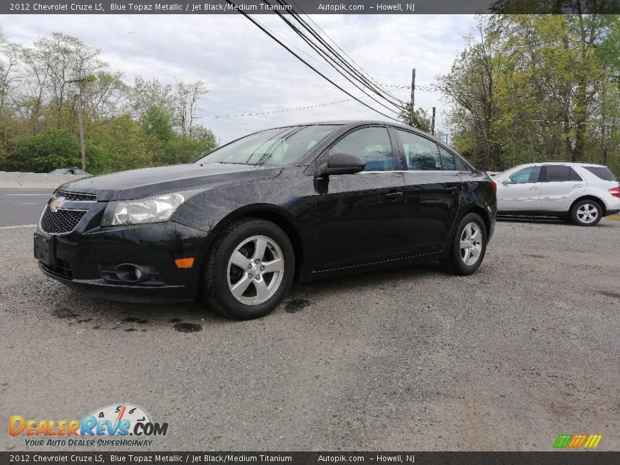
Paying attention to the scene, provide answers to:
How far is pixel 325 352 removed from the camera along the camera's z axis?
9.53 ft

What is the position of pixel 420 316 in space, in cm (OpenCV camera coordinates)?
(87, 66, 368)

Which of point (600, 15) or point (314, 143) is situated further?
point (600, 15)

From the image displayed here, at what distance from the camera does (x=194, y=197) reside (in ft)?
10.4

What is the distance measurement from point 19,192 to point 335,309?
2002 centimetres

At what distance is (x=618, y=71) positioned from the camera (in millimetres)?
33812

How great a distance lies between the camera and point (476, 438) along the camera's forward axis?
2.03 m

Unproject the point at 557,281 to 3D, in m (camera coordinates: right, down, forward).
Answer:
(2.67, 0.53, 5.06)

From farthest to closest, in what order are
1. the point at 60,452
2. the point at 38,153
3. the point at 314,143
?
the point at 38,153, the point at 314,143, the point at 60,452

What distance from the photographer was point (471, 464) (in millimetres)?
1855

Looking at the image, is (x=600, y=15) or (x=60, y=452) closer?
(x=60, y=452)

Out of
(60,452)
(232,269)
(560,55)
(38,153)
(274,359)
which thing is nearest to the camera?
(60,452)

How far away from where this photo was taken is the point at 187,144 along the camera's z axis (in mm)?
57938

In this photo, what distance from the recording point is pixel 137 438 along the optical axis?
77.0 inches

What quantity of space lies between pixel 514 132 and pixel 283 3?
30.3 metres

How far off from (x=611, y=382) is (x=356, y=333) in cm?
152

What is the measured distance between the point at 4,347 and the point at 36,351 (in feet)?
0.71

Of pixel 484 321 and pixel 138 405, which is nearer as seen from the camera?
pixel 138 405

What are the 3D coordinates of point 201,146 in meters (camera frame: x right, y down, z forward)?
(-14.31, -11.25, 61.47)

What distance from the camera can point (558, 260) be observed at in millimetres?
6332

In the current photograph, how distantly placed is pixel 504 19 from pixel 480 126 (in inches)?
394

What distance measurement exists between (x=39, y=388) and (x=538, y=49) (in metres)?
35.5

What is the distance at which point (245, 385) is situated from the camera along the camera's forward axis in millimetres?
2420
